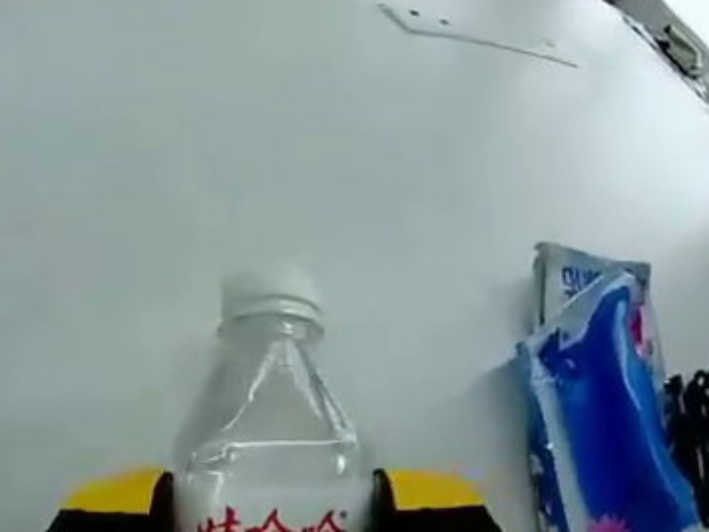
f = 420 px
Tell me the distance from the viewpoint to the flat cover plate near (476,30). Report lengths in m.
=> Close to 0.39m.
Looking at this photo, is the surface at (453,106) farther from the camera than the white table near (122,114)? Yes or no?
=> yes
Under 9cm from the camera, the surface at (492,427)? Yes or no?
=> no
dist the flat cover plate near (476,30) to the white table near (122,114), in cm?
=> The distance is about 37cm.
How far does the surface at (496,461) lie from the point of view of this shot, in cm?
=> I'd say 16cm.
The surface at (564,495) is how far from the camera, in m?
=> It's about 0.14m away.
